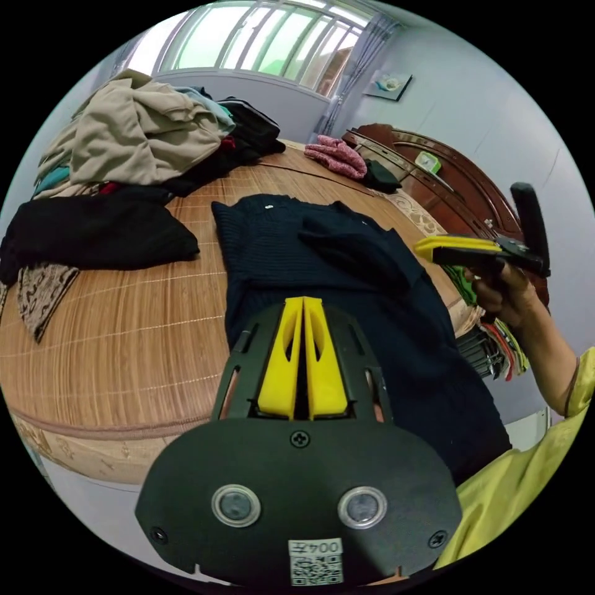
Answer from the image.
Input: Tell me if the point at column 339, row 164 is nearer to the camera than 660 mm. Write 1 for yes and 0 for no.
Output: 0
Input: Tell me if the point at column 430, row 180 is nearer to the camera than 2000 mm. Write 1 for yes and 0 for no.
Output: 1
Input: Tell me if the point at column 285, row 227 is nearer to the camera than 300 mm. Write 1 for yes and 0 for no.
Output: 0
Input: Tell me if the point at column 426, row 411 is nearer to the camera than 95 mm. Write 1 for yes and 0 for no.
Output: 0
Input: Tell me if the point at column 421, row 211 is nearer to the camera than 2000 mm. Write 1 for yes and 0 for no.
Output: 1
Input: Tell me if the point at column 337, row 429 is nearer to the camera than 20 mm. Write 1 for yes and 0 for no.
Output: 0
